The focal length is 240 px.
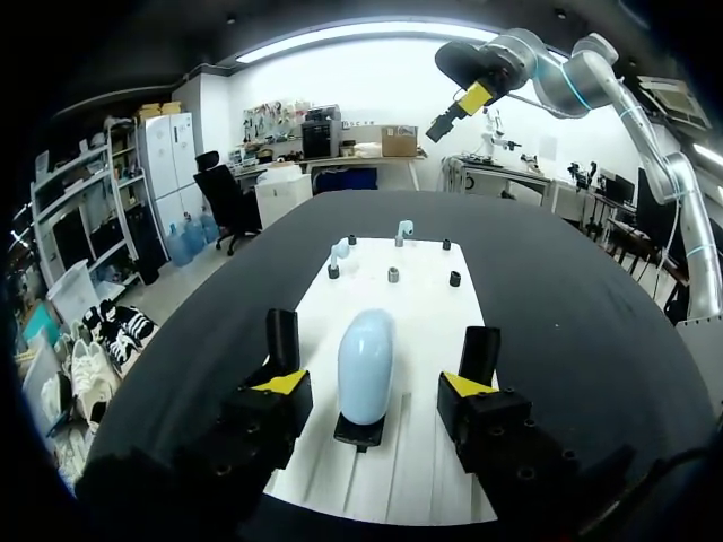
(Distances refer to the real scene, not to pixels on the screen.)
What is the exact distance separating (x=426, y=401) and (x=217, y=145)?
156.18 inches

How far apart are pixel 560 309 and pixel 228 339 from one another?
1.072 feet

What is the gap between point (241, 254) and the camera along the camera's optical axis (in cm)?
32.2

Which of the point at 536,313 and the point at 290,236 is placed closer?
the point at 536,313

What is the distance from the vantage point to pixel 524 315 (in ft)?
0.64

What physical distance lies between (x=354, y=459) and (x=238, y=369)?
0.11m

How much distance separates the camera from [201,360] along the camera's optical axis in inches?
6.10

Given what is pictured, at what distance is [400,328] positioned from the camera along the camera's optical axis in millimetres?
179

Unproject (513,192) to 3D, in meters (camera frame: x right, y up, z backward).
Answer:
(1.737, 1.181, -2.545)

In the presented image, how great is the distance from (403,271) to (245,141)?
383.9 cm

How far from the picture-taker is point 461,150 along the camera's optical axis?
8.126 feet

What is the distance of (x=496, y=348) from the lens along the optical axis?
0.379 feet

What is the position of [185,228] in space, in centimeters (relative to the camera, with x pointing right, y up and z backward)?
(-214.3, 62.2, -196.4)

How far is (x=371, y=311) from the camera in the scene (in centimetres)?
12.2

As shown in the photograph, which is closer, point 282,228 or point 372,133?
point 282,228

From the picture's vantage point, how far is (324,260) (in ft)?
0.95

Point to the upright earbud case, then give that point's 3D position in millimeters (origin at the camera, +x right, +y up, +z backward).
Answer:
(364, 366), at (-6, -34, -94)

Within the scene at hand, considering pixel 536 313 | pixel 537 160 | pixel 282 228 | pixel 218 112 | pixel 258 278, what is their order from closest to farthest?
pixel 536 313
pixel 258 278
pixel 282 228
pixel 537 160
pixel 218 112
